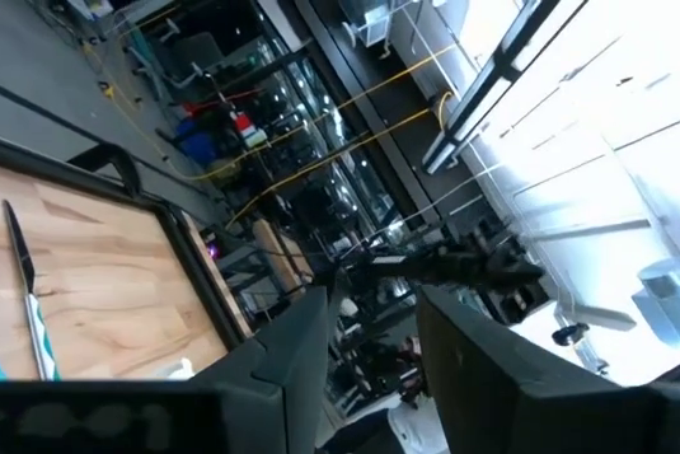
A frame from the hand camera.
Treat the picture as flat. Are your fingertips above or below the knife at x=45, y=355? Above
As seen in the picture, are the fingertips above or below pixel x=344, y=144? Below
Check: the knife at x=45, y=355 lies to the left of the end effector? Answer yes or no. Yes
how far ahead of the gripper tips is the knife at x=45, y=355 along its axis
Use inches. 7.1 in
